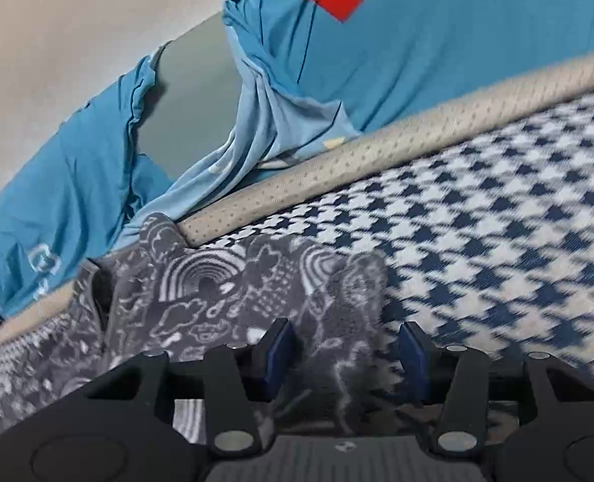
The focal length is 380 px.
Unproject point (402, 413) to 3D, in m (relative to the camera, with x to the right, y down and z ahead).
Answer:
(0.043, 0.074, 0.146)

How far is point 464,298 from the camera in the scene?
0.168 meters

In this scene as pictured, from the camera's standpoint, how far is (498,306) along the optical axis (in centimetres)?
15.6

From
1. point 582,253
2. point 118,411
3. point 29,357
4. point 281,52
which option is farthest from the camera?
point 29,357

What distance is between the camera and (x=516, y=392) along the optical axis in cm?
7.6

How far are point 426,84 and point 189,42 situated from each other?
210mm

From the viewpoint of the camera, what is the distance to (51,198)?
1.277ft

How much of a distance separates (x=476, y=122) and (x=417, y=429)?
0.220m

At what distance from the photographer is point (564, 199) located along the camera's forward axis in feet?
0.558

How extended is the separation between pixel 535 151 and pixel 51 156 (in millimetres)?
477

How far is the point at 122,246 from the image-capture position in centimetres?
37.2

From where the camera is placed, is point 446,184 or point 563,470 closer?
point 563,470

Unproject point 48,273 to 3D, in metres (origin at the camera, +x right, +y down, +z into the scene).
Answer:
(-0.338, 0.043, 0.435)

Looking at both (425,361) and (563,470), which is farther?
(425,361)

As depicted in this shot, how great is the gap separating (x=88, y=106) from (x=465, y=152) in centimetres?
37.6

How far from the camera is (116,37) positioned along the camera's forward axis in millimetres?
358

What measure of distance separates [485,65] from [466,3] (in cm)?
5.5

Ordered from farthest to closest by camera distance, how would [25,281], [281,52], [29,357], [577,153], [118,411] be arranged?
[25,281]
[29,357]
[281,52]
[577,153]
[118,411]

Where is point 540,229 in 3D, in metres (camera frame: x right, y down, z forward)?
(0.125, -0.006, 0.168)

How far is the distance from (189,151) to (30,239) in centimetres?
28.7

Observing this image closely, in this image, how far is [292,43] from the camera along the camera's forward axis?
280 millimetres

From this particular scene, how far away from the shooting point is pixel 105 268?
340 mm
